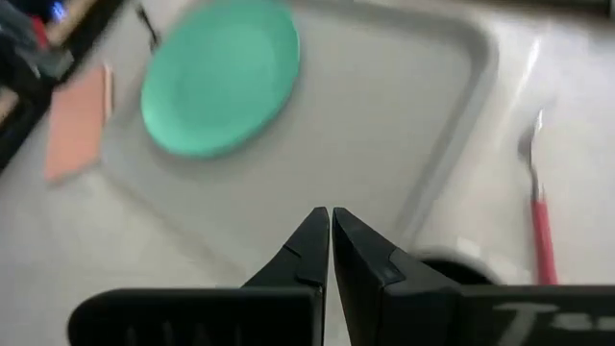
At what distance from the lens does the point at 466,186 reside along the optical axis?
0.280 meters

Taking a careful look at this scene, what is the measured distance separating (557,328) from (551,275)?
261 millimetres

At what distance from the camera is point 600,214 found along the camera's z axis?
0.773ft

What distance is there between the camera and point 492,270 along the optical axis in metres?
0.252

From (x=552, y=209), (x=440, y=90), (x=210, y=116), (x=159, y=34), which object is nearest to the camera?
(x=552, y=209)

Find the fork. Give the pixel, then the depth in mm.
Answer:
(540, 208), 250 mm

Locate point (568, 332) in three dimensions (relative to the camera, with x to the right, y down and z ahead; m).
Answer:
(0.031, 0.019, 0.036)

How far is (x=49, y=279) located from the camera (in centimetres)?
45.7

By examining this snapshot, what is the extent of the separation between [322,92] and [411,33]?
11.7cm

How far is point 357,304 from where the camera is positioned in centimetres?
7.5

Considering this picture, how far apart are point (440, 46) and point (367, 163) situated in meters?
0.146

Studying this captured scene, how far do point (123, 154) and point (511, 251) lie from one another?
0.503 meters

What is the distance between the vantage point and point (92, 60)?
1.928 feet

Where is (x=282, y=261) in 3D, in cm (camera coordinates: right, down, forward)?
(-0.5, 2.0, 6.8)

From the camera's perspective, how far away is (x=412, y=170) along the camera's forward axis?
0.977ft

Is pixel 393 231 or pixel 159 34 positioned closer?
pixel 393 231

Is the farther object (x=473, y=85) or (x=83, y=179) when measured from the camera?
(x=83, y=179)

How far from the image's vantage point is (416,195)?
11.38 inches
